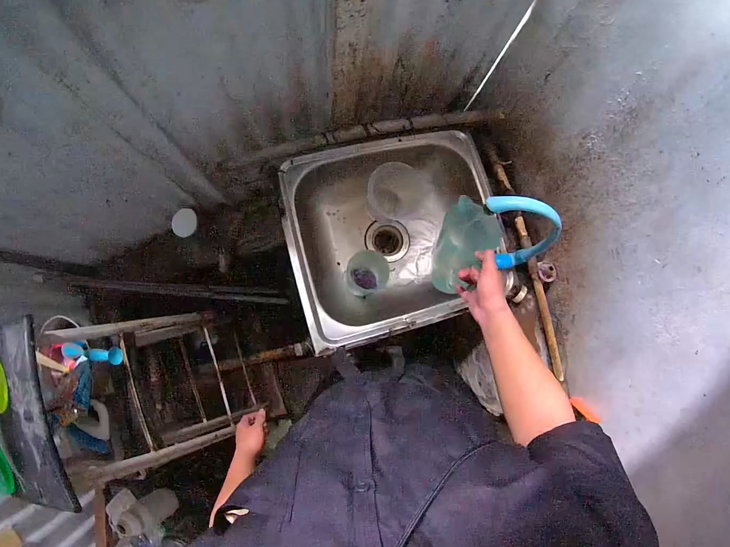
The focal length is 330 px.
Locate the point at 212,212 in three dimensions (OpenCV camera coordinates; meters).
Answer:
(-0.467, -0.188, 0.923)

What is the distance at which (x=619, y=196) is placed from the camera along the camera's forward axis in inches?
17.73

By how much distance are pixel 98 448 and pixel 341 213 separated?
0.776 meters

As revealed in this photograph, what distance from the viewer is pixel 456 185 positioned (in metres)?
0.788

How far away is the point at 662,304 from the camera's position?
0.387 meters

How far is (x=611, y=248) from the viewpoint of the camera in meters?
0.499

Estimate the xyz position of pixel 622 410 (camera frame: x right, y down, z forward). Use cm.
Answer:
(55.1, 28.8, 49.9)

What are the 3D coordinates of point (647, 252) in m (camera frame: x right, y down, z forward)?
(0.482, -0.040, 0.409)

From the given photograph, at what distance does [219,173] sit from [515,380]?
855 millimetres

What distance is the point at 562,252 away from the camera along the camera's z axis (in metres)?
0.656

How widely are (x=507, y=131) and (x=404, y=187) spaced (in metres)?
0.301

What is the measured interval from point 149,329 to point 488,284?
0.694m

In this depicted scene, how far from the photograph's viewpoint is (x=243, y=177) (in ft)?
2.794

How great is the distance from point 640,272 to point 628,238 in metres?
0.066

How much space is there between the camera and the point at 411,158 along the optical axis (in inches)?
29.44

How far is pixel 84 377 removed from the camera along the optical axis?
0.407 m

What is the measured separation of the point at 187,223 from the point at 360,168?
57.0 centimetres

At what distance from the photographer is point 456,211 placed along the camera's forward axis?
60.3 centimetres
